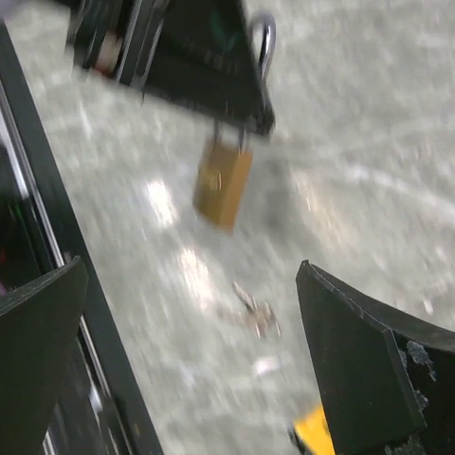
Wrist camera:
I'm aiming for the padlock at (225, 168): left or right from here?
right
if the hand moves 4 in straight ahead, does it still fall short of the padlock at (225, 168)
no
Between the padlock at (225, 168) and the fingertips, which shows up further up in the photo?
the padlock at (225, 168)
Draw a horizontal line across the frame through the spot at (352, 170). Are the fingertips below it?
yes
